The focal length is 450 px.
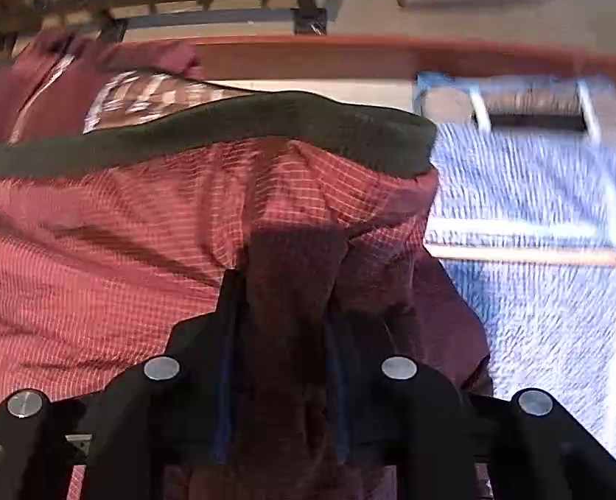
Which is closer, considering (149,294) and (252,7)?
(149,294)

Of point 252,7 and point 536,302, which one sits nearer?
point 536,302

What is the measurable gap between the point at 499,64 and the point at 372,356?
858mm

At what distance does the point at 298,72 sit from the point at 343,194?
80.6cm

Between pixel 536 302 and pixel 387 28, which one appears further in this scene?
pixel 387 28

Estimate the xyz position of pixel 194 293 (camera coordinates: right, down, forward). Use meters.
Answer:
(-0.037, 0.015, 0.147)

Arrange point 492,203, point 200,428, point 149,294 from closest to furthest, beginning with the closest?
1. point 200,428
2. point 149,294
3. point 492,203

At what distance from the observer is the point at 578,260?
199mm

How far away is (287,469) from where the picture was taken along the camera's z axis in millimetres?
108

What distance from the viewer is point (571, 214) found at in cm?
20.0

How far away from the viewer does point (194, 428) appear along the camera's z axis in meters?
0.071

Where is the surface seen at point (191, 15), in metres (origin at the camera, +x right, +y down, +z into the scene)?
(-0.238, -0.476, 0.817)

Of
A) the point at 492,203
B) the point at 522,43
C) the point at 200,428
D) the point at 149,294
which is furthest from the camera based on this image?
the point at 522,43

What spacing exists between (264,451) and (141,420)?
0.048 metres

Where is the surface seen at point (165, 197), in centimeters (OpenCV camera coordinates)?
(-4.6, -1.6, 14.1)

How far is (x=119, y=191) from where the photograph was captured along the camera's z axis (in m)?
0.147

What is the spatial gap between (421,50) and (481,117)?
0.172 metres

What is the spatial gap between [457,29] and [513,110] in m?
0.192

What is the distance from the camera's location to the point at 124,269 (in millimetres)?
152

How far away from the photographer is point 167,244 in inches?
5.70

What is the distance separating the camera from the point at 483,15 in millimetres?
775

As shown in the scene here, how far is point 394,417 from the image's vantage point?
2.94 inches

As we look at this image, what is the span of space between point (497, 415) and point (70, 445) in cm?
7.8
